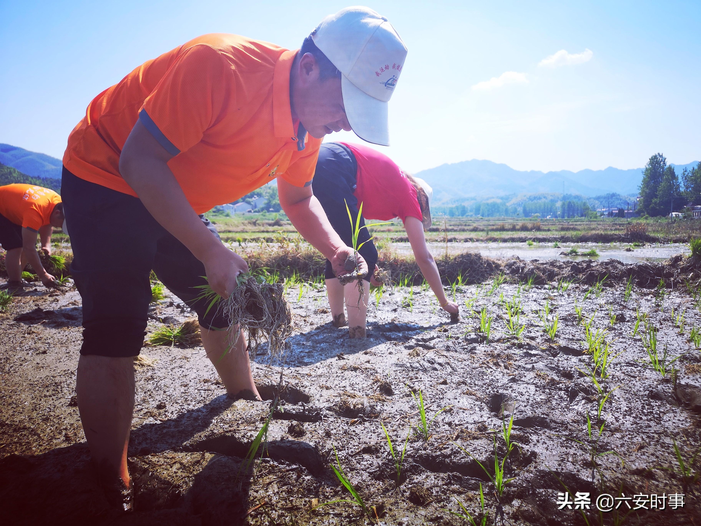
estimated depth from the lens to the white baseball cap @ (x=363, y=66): 890 millimeters
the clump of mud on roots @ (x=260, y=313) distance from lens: 951 millimeters
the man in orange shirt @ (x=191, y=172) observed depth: 887 millimeters
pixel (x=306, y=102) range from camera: 925 millimeters
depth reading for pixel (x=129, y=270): 864 millimeters
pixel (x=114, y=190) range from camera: 856 millimeters
